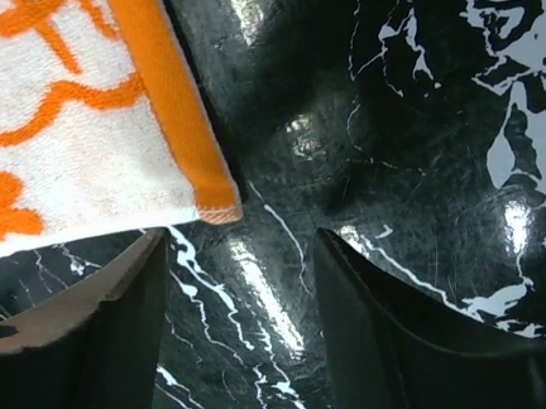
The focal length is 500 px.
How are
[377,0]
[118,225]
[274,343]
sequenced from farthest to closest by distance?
[274,343]
[118,225]
[377,0]

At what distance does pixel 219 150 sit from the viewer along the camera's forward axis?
0.146 meters

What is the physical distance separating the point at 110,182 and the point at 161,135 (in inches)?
1.29

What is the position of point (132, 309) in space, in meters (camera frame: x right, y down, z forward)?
(-0.028, 0.021, 0.097)

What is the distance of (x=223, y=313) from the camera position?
0.206 meters

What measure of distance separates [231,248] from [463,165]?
83 mm

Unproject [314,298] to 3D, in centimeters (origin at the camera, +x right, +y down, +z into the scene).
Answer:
(1.5, 3.4, 18.4)

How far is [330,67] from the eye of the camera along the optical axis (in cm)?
12.3

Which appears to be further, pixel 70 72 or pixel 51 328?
pixel 70 72

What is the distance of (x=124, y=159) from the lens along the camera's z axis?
15.5 cm

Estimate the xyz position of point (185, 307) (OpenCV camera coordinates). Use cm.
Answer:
(-3.7, 4.3, 21.1)

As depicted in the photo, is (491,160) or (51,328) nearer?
(51,328)

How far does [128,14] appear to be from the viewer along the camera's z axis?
0.402ft

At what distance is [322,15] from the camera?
11.5cm

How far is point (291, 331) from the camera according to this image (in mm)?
201

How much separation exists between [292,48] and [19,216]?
0.129m

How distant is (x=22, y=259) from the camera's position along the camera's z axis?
22.1 centimetres

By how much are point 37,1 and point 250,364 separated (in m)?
0.169

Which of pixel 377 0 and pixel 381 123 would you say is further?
pixel 381 123

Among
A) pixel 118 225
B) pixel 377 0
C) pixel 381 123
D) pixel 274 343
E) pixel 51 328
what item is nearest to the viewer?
pixel 51 328

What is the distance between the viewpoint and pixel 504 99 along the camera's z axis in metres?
0.117

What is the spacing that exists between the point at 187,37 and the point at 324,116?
4.2cm

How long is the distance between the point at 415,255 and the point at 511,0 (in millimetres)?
80
